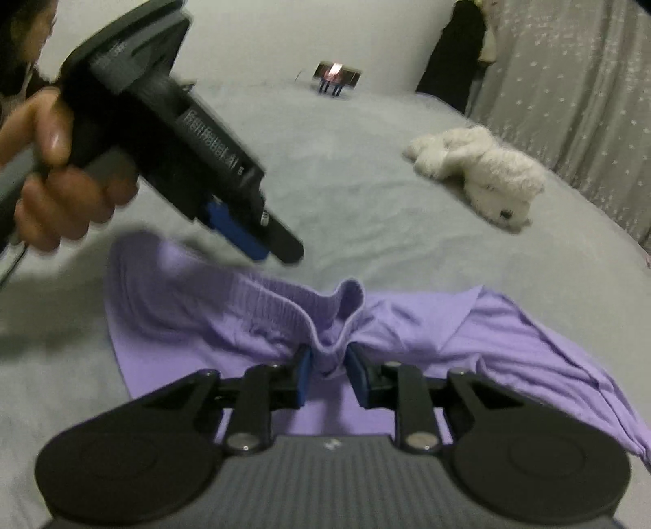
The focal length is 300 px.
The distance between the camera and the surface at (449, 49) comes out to 168.9 cm.
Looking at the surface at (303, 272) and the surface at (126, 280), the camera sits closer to the surface at (126, 280).
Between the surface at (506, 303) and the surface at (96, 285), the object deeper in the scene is the surface at (506, 303).
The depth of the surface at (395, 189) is 39.1 cm.
